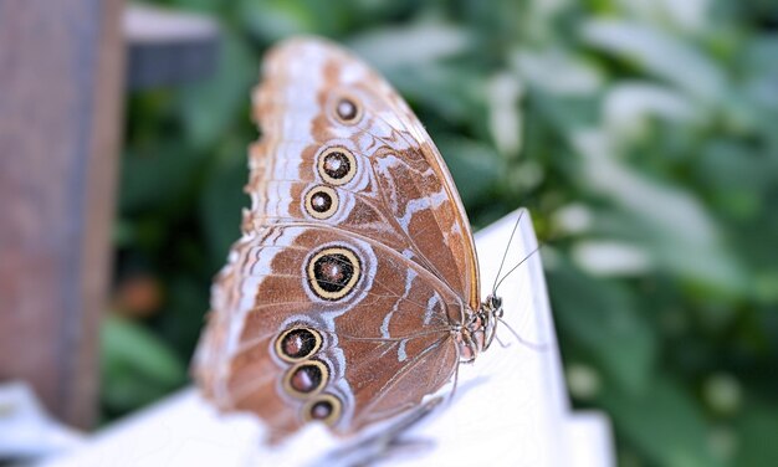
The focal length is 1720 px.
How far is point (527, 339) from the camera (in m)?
0.345
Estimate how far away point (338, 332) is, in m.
0.335
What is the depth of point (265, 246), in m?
0.342
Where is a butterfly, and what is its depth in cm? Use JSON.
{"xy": [339, 258], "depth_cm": 33.7}
